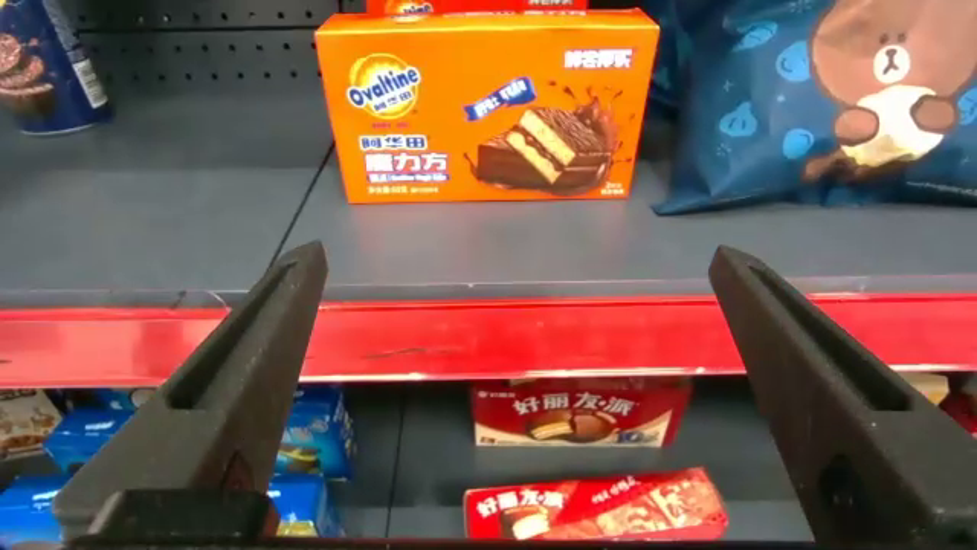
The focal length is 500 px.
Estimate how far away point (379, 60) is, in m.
0.265
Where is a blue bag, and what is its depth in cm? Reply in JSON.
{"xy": [829, 115], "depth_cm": 25.6}
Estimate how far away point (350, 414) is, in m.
0.685
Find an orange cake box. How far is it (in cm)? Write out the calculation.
Position in the image: (486, 101)
Edge pixels: (328, 109), (644, 104)
Span in the image = sqrt((644 - 328)^2 + (109 - 104)^2) = 316 px
Real span: about 17.5 cm
Distance from the camera = focal length * real span / span in the image = 500 * 17.5 / 316 = 27.7 cm
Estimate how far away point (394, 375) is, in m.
0.252
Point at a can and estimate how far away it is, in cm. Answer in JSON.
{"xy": [52, 92], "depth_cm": 38.3}
